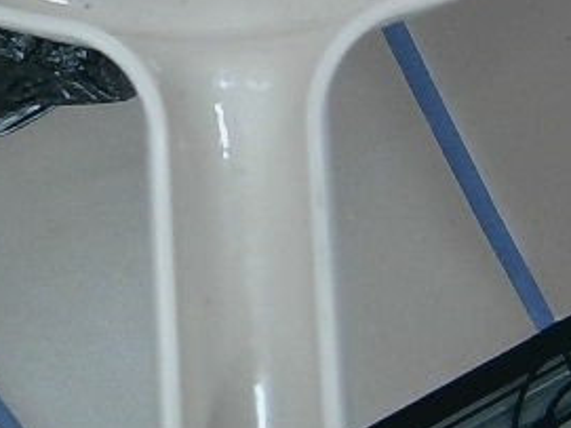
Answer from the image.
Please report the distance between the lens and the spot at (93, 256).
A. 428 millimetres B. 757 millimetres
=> A
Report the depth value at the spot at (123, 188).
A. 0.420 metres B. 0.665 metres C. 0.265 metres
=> A
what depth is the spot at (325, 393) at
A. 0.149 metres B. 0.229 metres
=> A
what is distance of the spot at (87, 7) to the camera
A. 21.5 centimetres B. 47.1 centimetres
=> A
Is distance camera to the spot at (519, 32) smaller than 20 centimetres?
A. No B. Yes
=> A
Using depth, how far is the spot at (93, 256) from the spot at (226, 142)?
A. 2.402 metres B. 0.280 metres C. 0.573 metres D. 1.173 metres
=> B
